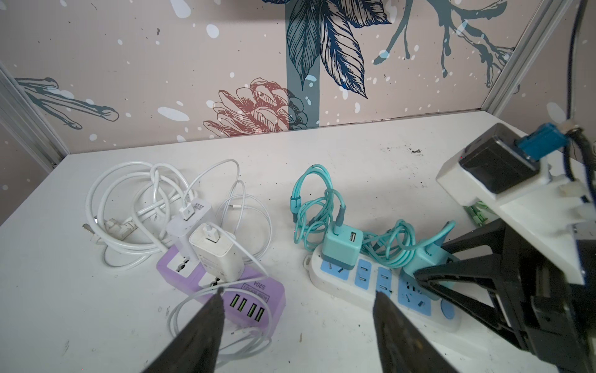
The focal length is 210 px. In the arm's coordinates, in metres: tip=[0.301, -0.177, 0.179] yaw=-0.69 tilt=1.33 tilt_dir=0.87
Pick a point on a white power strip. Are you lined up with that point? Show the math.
White power strip: at (364, 287)
Where the gripper would land if it went straight down: below the image
Gap right in the image: about 0.082 m
Gap up in the image: about 0.069 m
Image right, in the arm's axes = (cos(yaw), sin(yaw)) = (cos(-0.69), sin(-0.69)) = (0.771, -0.637)
Image up, in the arm's axes = (-sin(yaw), cos(yaw)) = (0.637, 0.771)
Move = gap right * image right + gap up * image up = 0.082 * (0.771, -0.637) + 0.069 * (0.637, 0.771) = (0.107, 0.001) m
Goal = tip + move = (0.301, -0.177) + (0.107, 0.001) = (0.408, -0.176) m
Length of the move = sqrt(0.107^2 + 0.001^2) = 0.107 m
Lined up (within 0.02 m)? 0.107 >= 0.02, so no
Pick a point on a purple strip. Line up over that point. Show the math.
Purple strip: at (258, 300)
Where the gripper would land if it went straight down: below the image
Gap right in the image: about -0.038 m
Gap up in the image: about 0.053 m
Image right, in the arm's axes = (cos(yaw), sin(yaw)) = (cos(-0.69), sin(-0.69)) = (0.771, -0.637)
Image up, in the arm's axes = (-sin(yaw), cos(yaw)) = (0.637, 0.771)
Move = gap right * image right + gap up * image up = -0.038 * (0.771, -0.637) + 0.053 * (0.637, 0.771) = (0.004, 0.065) m
Goal = tip + move = (0.301, -0.177) + (0.004, 0.065) = (0.305, -0.112) m
Length of the move = sqrt(0.004^2 + 0.065^2) = 0.065 m
Lined up before moving (within 0.02 m)? 0.065 >= 0.02, so no
